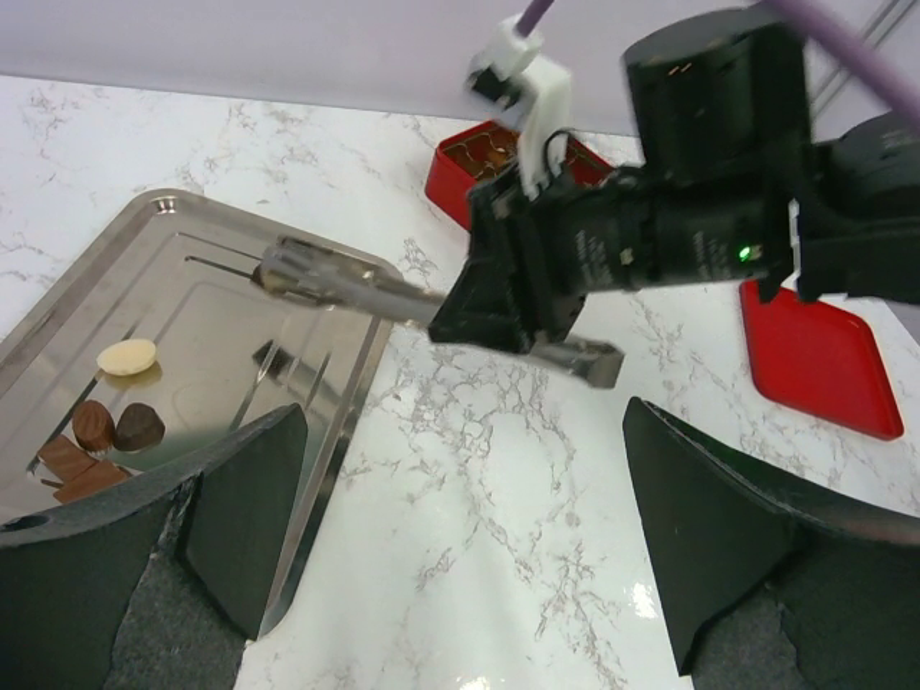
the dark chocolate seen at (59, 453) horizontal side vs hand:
left
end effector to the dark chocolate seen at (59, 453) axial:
3.9 in
